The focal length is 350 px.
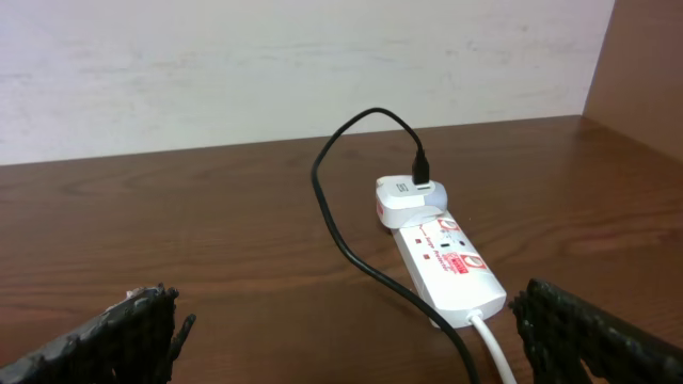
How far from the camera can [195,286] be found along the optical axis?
328 mm

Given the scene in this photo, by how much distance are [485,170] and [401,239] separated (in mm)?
228

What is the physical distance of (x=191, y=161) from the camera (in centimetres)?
56.2

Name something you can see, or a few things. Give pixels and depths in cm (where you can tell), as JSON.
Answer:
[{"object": "white adapter", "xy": [409, 200], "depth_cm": 33.9}, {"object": "black cable", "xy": [335, 236]}, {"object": "white cable", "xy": [494, 353]}]

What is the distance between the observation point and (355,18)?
1.759 feet

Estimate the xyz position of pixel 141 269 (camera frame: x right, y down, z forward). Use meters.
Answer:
(-0.200, 0.080, 0.350)

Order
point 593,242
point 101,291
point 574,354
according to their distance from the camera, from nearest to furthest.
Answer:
point 574,354 → point 101,291 → point 593,242

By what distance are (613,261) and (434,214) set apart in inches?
6.89

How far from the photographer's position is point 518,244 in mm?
357

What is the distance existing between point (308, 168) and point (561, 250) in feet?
1.105

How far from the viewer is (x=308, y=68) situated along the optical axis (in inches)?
22.24

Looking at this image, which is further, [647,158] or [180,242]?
[647,158]

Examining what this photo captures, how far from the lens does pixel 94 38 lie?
1.650 ft

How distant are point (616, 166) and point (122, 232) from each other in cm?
66.2

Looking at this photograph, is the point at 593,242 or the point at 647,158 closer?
the point at 593,242

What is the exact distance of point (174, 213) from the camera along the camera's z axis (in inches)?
17.05

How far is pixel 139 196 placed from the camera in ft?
1.552

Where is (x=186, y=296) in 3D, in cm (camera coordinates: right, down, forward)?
(-14.0, 9.8, 31.8)
